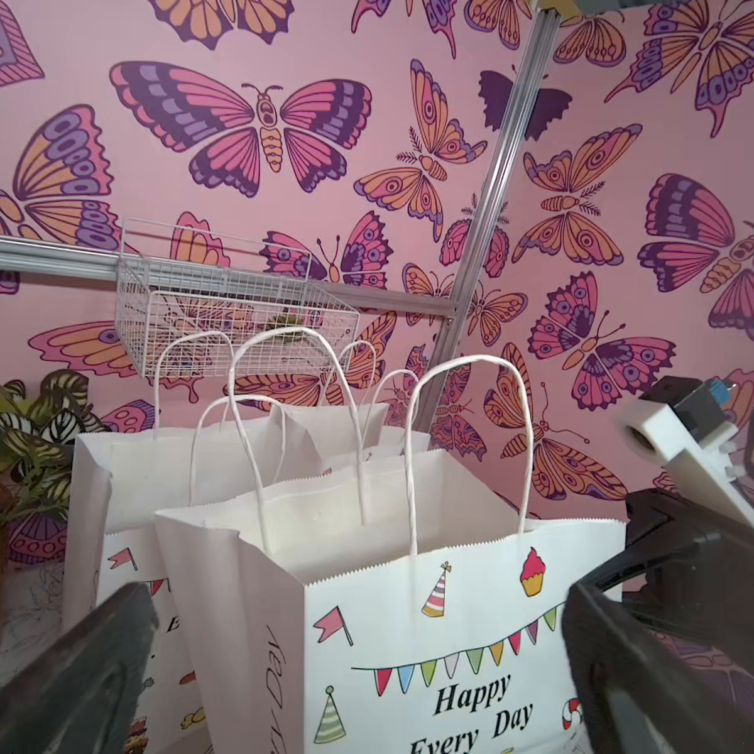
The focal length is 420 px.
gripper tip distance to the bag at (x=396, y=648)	5.7 inches.
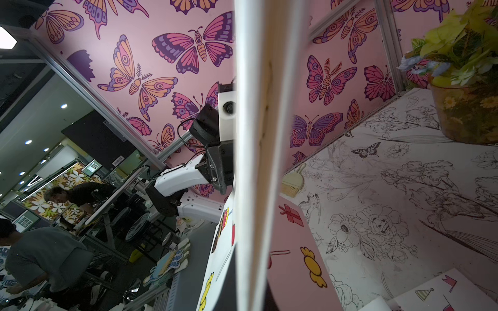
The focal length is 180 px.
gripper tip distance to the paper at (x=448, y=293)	17.7 inches.
